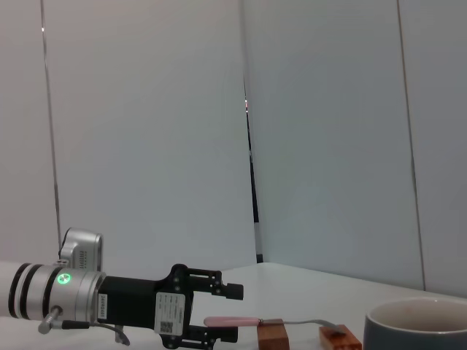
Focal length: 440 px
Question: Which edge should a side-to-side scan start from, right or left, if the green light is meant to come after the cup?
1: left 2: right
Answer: 2

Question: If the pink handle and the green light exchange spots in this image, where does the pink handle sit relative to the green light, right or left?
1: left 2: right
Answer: 1

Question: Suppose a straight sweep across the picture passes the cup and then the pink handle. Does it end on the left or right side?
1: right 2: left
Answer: 2

